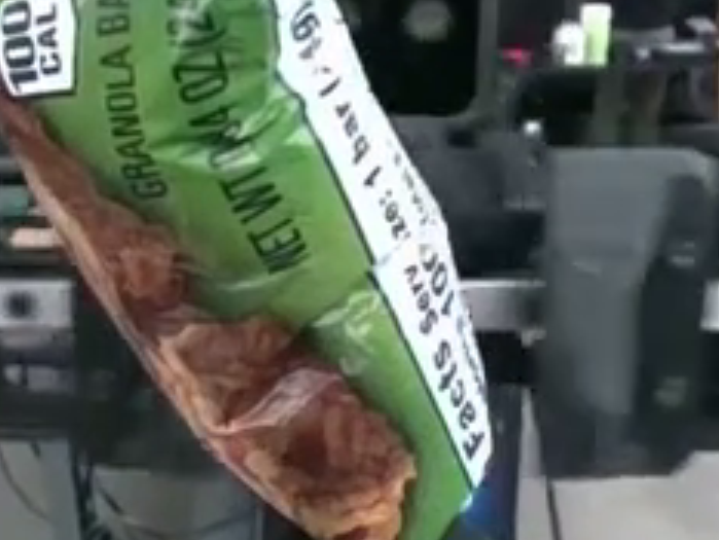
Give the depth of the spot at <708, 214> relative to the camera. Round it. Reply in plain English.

It's roughly 18 centimeters from the lens.

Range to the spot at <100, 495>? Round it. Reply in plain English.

Roughly 173 centimeters from the viewpoint.

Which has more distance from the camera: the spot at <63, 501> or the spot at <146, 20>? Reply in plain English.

That's the spot at <63, 501>.

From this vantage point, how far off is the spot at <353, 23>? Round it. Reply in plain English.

Depth: 20 centimeters.

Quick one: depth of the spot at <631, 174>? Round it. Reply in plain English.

18 centimeters, roughly.

